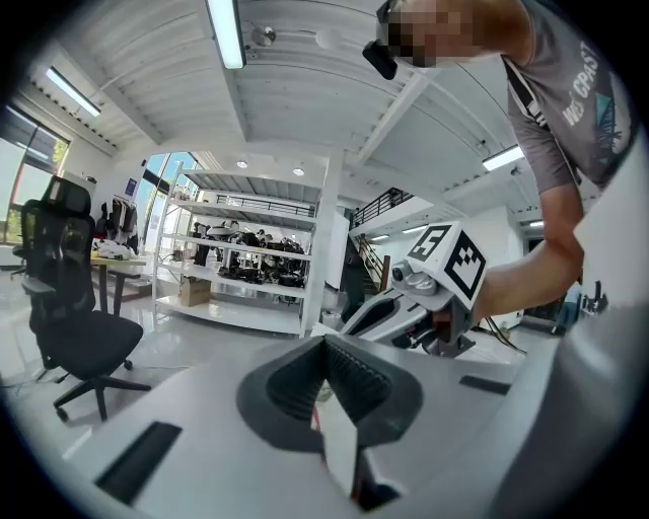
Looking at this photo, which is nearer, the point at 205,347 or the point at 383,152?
the point at 205,347

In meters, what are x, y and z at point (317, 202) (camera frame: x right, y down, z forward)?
(-0.080, -0.854, 2.240)

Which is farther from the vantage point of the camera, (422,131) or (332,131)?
(332,131)

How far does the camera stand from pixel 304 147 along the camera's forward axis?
86.18 inches

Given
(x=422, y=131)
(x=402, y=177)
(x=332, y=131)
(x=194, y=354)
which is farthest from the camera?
(x=402, y=177)

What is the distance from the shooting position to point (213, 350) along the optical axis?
115.9 centimetres

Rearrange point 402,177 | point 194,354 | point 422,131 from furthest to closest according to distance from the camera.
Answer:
point 402,177 → point 422,131 → point 194,354

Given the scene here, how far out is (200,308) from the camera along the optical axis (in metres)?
1.540

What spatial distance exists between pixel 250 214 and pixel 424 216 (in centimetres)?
485.9

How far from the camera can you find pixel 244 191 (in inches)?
80.35

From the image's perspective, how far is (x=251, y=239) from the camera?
1763mm

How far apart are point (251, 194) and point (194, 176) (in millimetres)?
879

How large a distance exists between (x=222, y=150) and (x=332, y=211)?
7.208ft

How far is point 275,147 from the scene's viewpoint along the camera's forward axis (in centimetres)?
213.2

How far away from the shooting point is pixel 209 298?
1.831 metres

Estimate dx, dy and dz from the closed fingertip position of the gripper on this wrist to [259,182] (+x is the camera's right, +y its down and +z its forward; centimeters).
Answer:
(-82.5, -101.6, 163.8)

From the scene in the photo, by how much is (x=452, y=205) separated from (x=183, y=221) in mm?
9669

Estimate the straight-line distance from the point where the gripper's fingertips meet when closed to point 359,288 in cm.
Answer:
175.3

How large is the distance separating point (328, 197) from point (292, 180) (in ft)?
2.213

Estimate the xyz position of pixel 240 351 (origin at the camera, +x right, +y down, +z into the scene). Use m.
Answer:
(-0.825, 0.937, 1.282)

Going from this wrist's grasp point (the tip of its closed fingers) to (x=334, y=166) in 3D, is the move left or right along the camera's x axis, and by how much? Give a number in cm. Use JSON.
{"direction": "right", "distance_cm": 16.9}

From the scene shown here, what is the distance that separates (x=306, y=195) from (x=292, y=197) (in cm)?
26.5

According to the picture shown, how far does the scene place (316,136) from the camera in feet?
6.745

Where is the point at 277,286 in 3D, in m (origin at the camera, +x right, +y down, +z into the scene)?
(-0.556, 0.343, 1.790)

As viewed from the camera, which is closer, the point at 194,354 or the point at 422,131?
the point at 194,354

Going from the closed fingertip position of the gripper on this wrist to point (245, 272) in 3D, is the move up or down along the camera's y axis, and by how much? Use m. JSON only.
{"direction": "down", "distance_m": 0.115}

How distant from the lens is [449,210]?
3.170 metres
